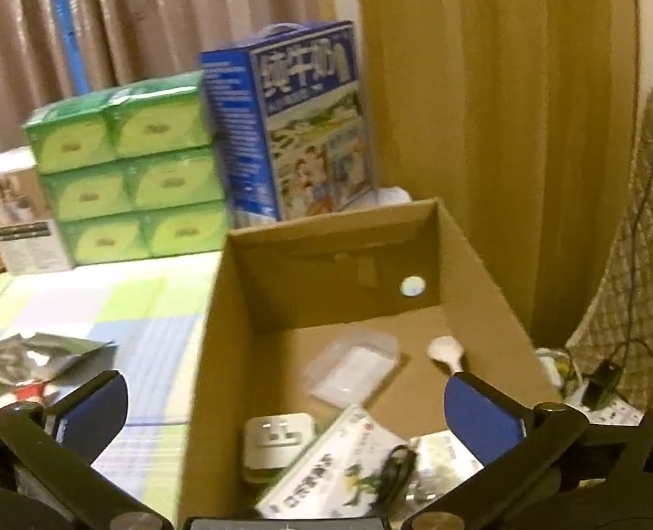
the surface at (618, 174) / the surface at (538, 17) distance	34.9 centimetres
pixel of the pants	can't see any pants
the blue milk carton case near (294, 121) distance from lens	66.4 centimetres
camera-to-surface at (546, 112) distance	79.8 centimetres
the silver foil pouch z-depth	50.3 centimetres
